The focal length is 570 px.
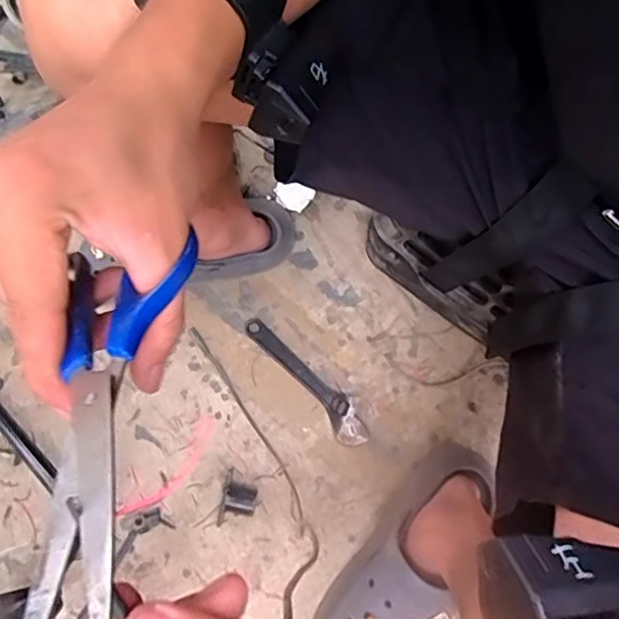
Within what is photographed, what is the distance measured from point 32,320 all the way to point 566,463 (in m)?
0.306

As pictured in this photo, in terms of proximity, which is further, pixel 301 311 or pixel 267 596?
pixel 301 311

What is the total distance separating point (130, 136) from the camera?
8.00 inches

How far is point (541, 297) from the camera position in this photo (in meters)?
0.415

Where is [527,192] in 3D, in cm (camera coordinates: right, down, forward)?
(14.9, -8.2, 38.8)

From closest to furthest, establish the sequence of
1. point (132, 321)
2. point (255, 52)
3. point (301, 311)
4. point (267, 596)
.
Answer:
1. point (132, 321)
2. point (255, 52)
3. point (267, 596)
4. point (301, 311)

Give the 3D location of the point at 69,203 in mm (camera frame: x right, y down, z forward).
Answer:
(-83, -37, 190)

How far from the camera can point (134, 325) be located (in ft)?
0.670

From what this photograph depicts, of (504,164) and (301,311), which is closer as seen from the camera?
(504,164)

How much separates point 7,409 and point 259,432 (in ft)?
1.011

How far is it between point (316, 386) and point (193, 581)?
249 millimetres

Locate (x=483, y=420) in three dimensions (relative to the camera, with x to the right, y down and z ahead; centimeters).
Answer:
(20.5, 12.6, 70.4)

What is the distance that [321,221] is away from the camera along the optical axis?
76.5 centimetres

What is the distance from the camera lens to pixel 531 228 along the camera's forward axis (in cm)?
39.2

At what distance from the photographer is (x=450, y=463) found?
0.691m

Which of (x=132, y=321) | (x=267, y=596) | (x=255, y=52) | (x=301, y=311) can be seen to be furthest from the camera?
(x=301, y=311)

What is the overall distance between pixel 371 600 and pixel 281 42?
0.546 m

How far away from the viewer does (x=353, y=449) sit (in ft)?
2.281

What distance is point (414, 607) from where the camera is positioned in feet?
1.981

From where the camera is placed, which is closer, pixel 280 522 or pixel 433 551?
pixel 433 551

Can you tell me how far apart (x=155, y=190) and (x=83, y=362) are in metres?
0.067

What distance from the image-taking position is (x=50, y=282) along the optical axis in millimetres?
194

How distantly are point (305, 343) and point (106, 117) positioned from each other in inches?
21.22
